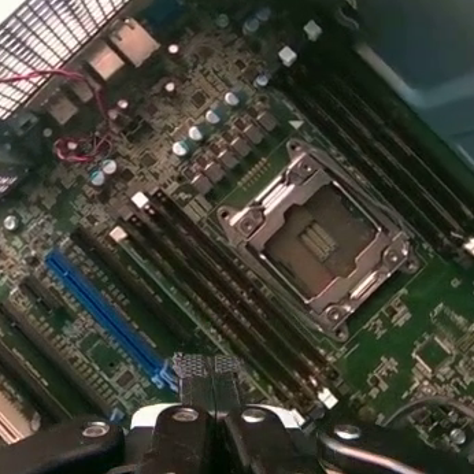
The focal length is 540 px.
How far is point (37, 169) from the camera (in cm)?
31.8
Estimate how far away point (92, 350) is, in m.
0.313
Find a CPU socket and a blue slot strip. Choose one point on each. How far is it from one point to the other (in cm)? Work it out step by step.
CPU socket: pixel (318, 237), depth ≈ 31.2 cm
Blue slot strip: pixel (60, 267), depth ≈ 30.8 cm
Difference in the image plane ≈ 14.9 cm
Depth difference = 31.2 - 30.8 = 0.4 cm
Distance = sqrt(difference in the image plane^2 + depth difference^2) = sqrt(14.9^2 + 0.4^2) = 14.9 cm
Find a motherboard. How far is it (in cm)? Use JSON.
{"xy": [267, 214], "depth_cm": 30.6}
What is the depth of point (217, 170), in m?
0.309
